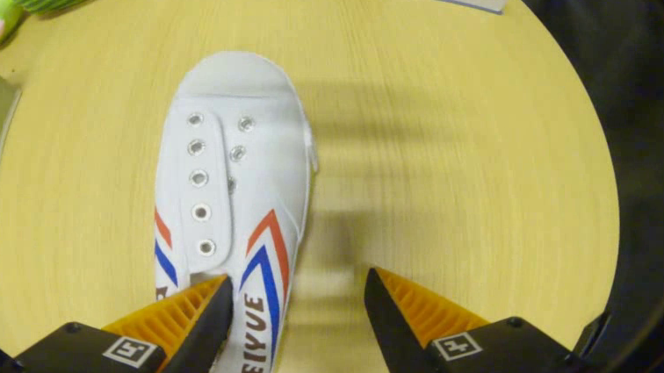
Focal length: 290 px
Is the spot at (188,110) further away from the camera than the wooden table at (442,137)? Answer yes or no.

no

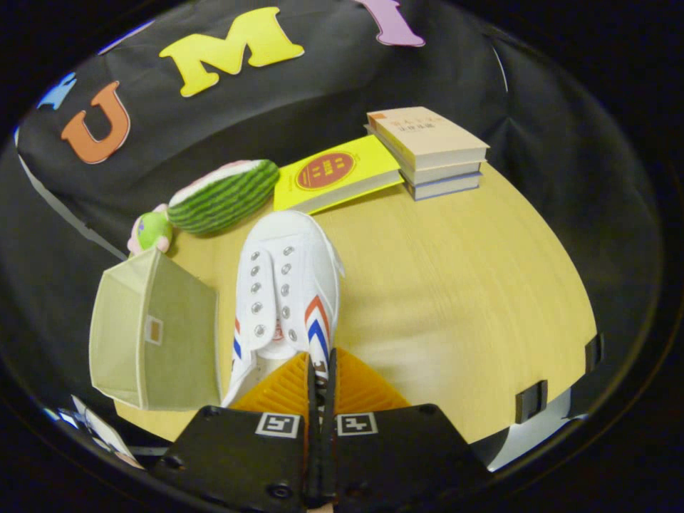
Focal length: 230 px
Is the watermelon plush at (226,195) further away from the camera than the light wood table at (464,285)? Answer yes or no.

yes

